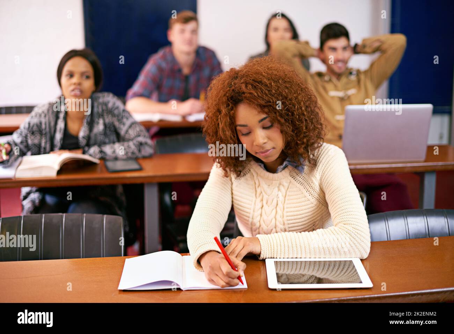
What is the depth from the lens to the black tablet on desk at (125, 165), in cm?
241.4
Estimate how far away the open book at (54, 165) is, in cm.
227.5
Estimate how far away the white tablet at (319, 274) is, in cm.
122.1
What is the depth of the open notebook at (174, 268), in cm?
122.7
